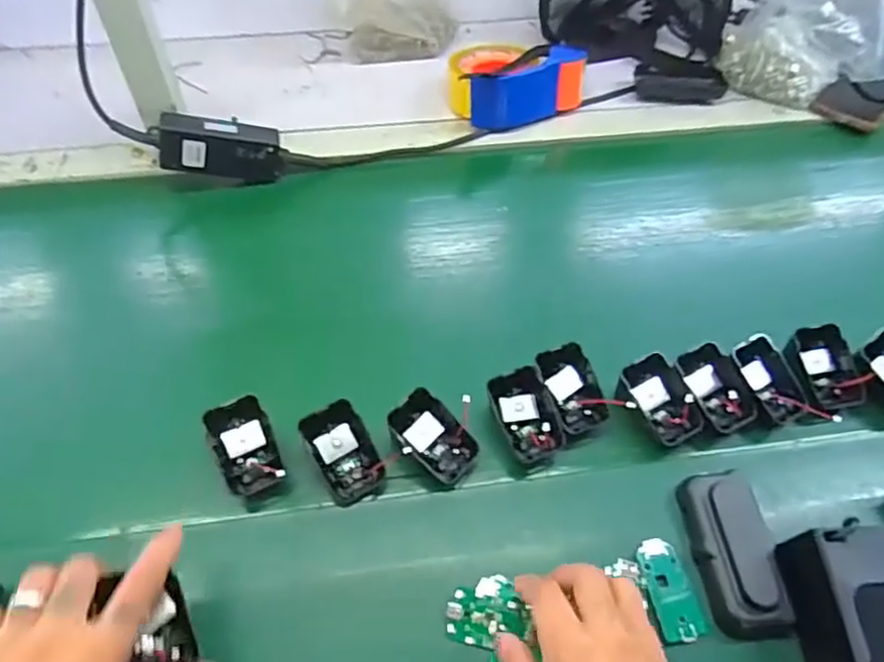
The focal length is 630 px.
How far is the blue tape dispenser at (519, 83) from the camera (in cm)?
74.8
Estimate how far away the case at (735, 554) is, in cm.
43.2
